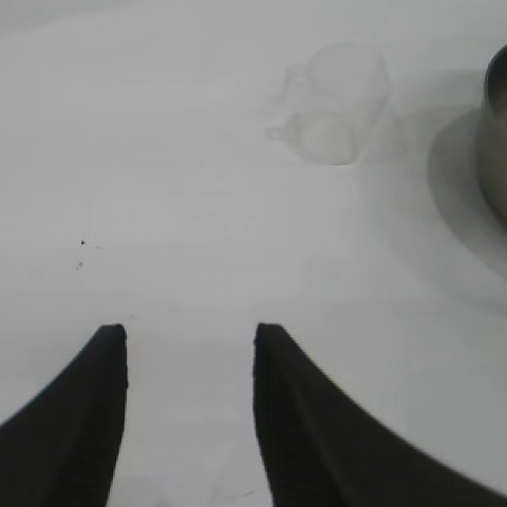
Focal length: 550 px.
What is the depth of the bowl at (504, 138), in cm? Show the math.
Real size ~ 12.6 cm
Edges: (499, 50), (499, 216)
Size in the image = 216 - 50 = 166 px
Depth = focal length * real size / size in the image = 550 * 12.6 / 166 = 41.7 cm
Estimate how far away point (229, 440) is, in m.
0.361
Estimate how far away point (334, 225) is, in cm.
44.2
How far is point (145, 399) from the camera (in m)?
0.375
